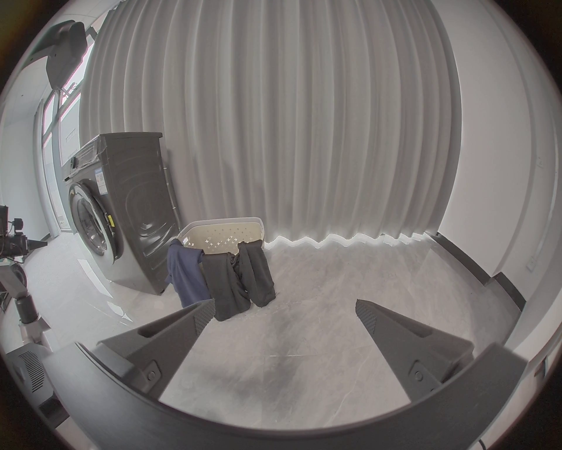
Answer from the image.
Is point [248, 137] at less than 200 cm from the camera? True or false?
true
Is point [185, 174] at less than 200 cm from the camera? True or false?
true
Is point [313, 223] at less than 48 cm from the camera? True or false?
false
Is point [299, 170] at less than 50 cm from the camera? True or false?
false
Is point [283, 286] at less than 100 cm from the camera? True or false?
true
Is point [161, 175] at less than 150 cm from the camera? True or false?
true
